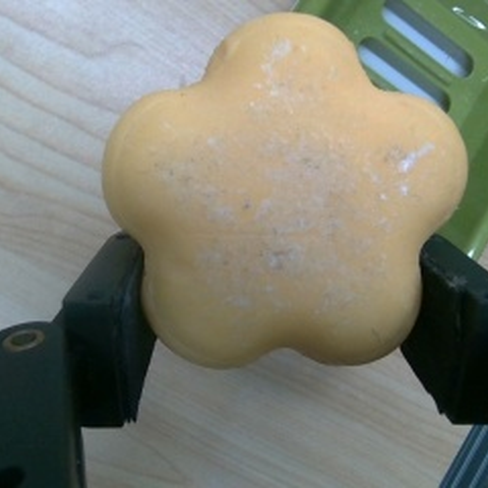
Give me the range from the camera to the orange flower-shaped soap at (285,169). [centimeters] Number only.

7.1

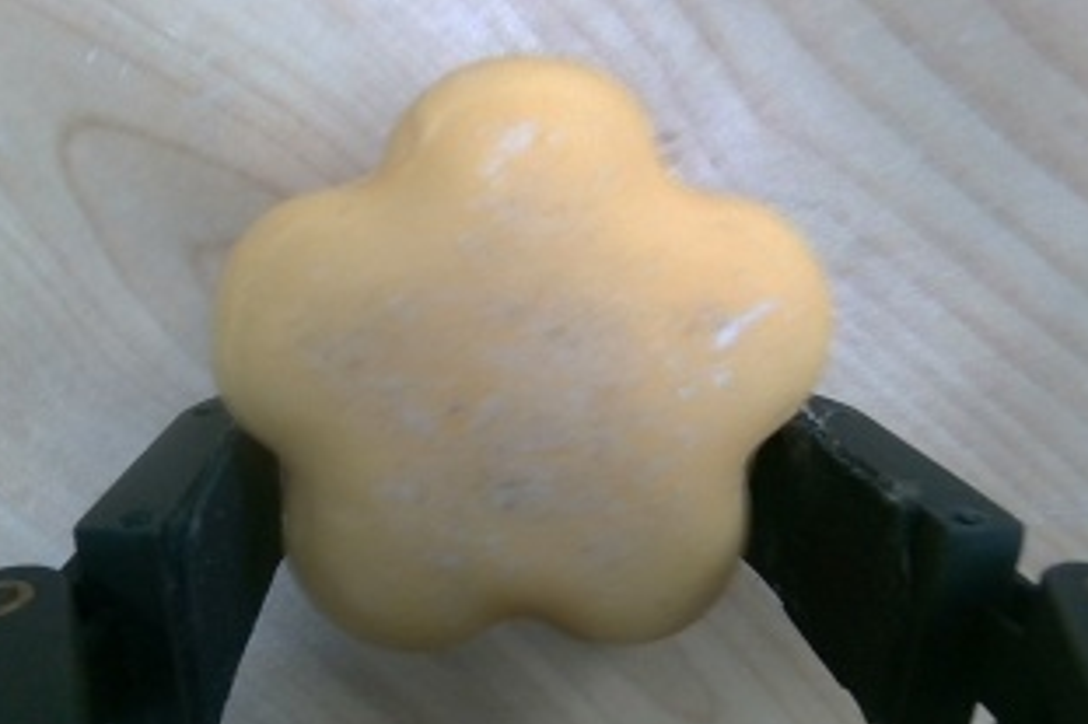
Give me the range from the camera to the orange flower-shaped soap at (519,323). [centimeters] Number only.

7.0

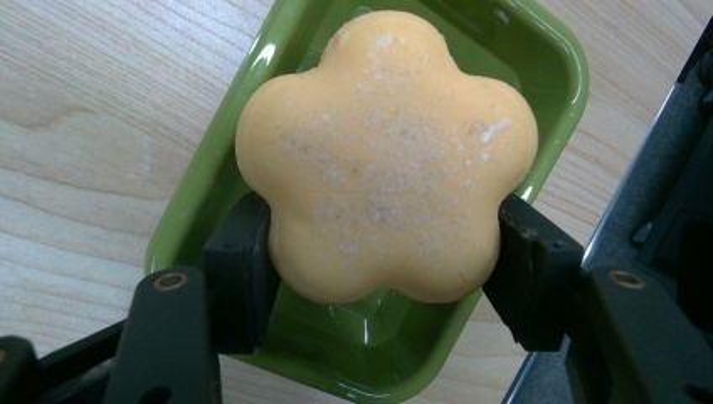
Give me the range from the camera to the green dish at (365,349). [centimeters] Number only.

13.2

